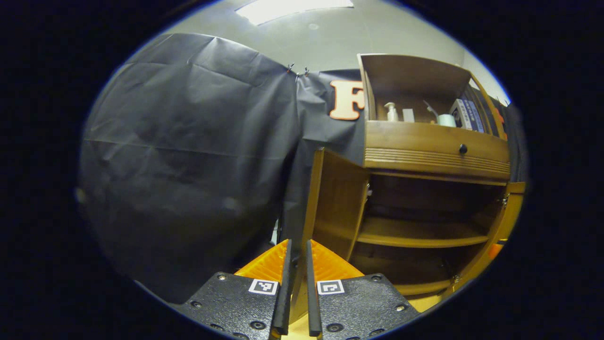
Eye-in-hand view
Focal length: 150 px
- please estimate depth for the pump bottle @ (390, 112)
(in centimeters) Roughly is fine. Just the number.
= 54
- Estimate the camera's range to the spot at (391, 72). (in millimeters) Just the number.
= 474
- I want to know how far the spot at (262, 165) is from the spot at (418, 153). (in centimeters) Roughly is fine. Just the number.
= 54
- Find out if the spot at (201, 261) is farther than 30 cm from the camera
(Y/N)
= Y
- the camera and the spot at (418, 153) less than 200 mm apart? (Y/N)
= N
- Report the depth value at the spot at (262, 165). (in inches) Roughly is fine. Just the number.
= 23
